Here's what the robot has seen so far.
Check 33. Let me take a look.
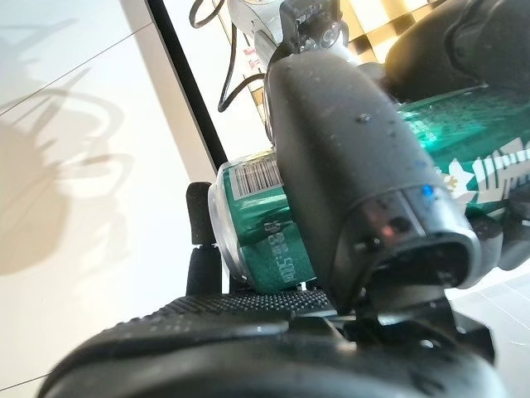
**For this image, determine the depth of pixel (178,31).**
13.1in.

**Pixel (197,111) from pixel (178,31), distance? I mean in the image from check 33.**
4.1in.

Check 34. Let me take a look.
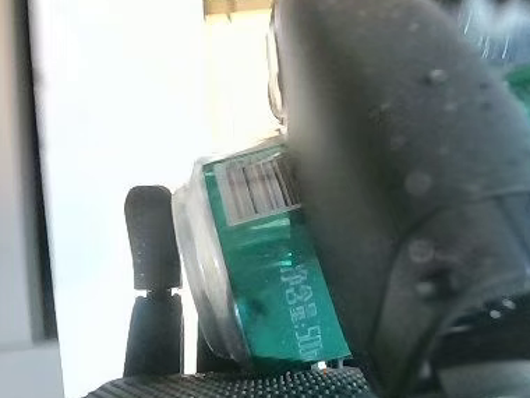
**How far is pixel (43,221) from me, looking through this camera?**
11.1in.

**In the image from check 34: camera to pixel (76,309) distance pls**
11.2in.

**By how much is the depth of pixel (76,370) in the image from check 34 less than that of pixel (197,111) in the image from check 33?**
2.3in.

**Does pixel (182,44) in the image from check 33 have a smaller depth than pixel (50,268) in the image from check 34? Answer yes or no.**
No.

